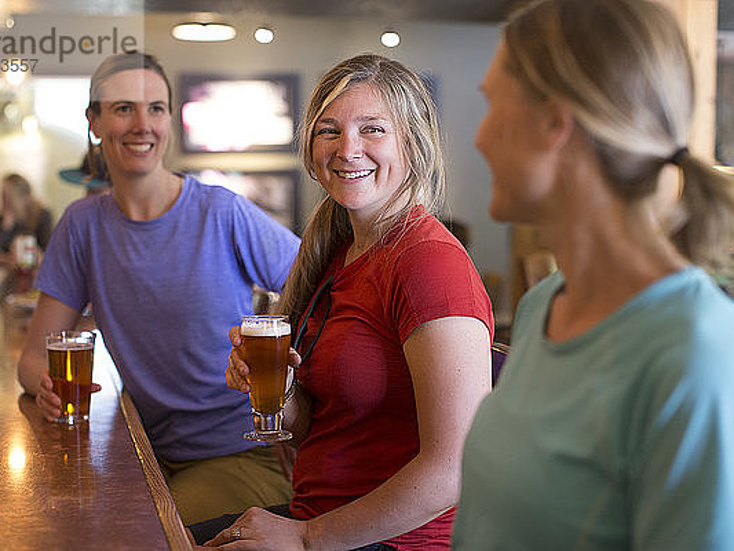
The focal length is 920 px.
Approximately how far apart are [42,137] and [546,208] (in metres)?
8.59

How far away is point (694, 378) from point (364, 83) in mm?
1030

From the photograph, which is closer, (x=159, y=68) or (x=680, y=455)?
(x=680, y=455)

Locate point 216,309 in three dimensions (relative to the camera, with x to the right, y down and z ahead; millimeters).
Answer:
(-360, 81, 2189)

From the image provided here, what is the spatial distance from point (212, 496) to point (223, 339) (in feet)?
1.29

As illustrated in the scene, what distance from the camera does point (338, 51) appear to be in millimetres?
7938

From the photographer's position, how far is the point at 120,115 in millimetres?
2241

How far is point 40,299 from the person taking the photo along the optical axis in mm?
2206

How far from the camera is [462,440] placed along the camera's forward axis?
140cm

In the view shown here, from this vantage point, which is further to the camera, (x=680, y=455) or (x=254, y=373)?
(x=254, y=373)

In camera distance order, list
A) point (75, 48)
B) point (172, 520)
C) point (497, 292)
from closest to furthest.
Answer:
point (172, 520) → point (75, 48) → point (497, 292)

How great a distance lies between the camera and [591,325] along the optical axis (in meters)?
0.95

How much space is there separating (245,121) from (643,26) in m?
7.13

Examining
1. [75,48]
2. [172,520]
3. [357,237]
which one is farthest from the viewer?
[75,48]

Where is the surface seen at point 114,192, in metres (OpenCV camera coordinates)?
(-0.63, -0.21, 2.26)

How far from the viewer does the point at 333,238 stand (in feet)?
6.04

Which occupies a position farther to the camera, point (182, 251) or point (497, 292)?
point (497, 292)

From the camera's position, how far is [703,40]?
4.65 metres

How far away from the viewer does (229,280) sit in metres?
2.21

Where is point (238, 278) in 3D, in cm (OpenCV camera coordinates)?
(-31, 1, 224)

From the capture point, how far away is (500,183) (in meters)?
0.99

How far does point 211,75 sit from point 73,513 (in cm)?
687

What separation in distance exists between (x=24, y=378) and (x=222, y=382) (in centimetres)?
45
